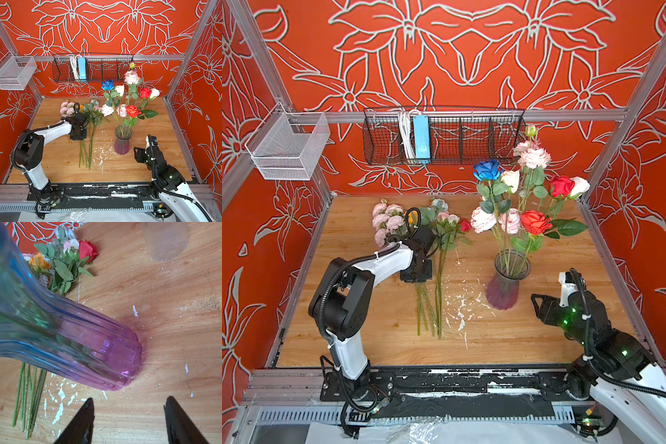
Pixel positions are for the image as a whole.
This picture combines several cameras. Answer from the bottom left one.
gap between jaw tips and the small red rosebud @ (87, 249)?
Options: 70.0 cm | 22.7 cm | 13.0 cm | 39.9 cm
39.9 cm

